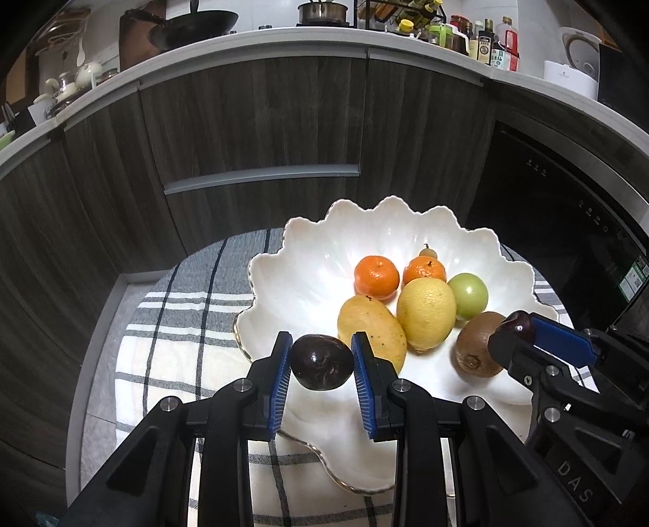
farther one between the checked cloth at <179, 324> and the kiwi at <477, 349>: the checked cloth
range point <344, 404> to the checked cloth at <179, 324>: 184 millimeters
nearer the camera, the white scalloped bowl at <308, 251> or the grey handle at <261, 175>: the white scalloped bowl
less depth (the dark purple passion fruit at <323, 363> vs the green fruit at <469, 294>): the dark purple passion fruit
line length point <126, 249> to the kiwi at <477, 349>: 1044 millimeters
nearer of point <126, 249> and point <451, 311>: point <451, 311>
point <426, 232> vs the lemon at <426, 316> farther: point <426, 232>
